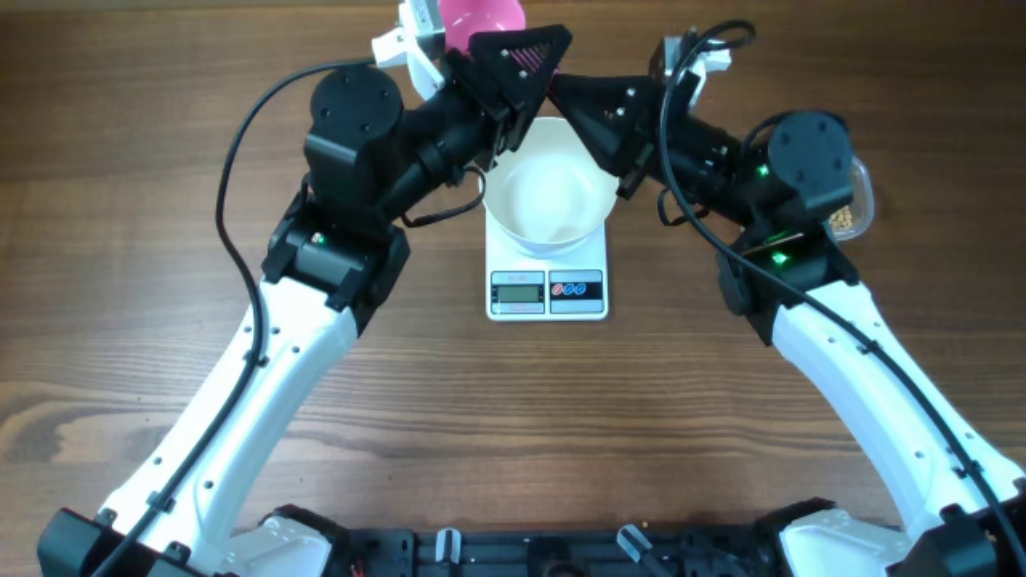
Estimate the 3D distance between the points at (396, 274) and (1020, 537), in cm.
43.7
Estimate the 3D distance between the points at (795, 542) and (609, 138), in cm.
39.3
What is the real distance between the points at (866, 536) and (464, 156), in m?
0.434
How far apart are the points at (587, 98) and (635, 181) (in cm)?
7.8
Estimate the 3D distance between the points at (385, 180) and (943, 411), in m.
0.385
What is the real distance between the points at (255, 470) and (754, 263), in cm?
37.7
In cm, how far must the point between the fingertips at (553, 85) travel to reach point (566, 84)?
1.1
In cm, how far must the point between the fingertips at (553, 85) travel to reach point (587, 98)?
3.0
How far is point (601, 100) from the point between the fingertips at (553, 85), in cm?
4.1
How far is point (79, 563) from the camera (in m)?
0.385
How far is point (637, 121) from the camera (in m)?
0.555
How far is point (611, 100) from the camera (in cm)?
59.3
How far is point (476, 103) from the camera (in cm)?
52.5
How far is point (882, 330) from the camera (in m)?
0.498
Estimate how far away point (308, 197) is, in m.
0.521
